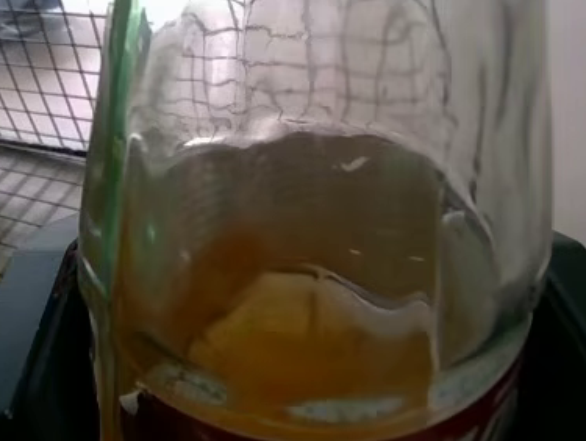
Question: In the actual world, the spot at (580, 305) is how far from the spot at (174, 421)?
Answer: around 4 centimetres

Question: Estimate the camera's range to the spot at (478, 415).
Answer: around 7 centimetres

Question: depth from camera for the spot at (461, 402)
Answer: around 6 centimetres

